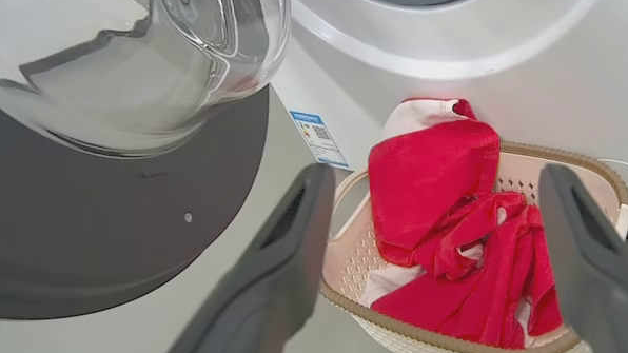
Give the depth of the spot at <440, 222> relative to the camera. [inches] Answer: 21.2 inches.
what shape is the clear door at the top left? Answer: it's rounded, like a curved bowl.
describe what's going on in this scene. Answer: a gripper is reaching towards a basket with some bunched-up fabric in it, in front of a white appliance. the appliance's round door is hanging open on the left, and there's a small printed sticker near the basket.
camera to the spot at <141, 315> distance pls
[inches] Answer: 32.4 inches.
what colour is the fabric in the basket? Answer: mostly red, with some white
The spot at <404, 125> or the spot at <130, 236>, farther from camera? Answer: The spot at <404, 125>.
